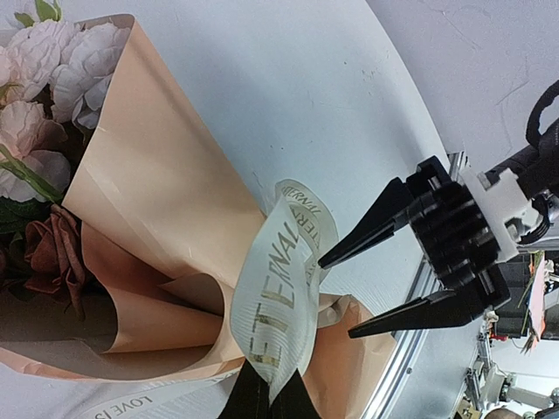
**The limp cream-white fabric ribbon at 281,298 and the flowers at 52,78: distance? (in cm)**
About 16.4 centimetres apart.

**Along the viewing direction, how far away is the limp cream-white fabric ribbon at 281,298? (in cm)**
It's 10.3 centimetres away.

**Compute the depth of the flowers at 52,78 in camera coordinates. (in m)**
Depth: 0.124 metres.

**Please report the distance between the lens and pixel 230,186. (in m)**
The camera is 0.168 metres from pixel 230,186.

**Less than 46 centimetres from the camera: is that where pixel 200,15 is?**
yes

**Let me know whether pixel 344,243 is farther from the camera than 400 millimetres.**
no

